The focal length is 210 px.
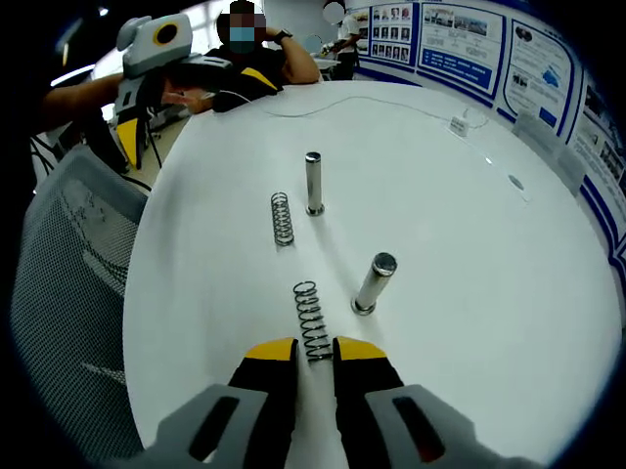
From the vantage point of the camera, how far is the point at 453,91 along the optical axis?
1.443 m

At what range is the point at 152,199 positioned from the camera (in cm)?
22.0

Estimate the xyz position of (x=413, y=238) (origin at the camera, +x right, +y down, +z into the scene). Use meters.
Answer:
(0.084, -0.002, 0.165)

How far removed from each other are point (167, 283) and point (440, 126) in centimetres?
53.1

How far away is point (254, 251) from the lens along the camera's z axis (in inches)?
6.42

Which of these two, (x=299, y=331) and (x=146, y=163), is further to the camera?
(x=146, y=163)

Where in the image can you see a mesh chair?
[67, 255]

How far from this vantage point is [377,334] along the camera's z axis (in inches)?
4.77

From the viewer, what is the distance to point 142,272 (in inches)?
5.97

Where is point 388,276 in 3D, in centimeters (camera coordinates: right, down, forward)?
(3.2, 1.5, 8.7)

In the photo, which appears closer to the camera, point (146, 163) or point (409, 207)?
point (409, 207)

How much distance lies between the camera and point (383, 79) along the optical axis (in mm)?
2422

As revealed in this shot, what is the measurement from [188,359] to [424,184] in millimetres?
284

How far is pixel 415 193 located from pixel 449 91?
252.5 cm

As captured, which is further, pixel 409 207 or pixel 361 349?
pixel 409 207

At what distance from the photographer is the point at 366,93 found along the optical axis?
47.5cm

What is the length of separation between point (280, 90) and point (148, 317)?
26.35 inches

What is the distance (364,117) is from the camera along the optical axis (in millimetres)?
334
